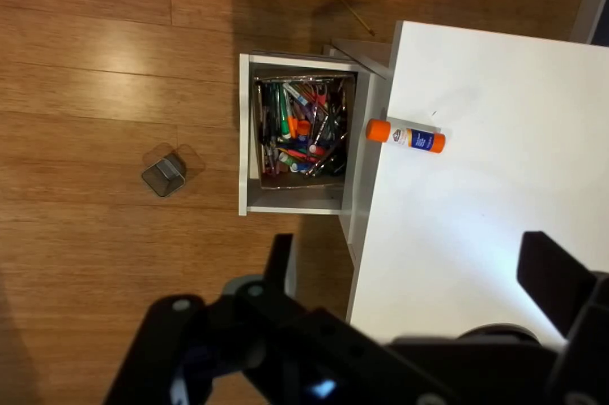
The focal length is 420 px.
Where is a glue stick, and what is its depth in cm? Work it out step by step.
Location: (386, 132)
Edges: (366, 128), (444, 144)
Apparent size = sqrt((444 - 366)**2 + (144 - 128)**2) = 80 px
True size ~ 10.6 cm
Depth = focal length * true size / apparent size = 420 * 10.6 / 80 = 55.6 cm
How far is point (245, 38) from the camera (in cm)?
117.3
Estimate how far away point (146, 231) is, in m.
1.392
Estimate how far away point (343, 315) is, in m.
1.663
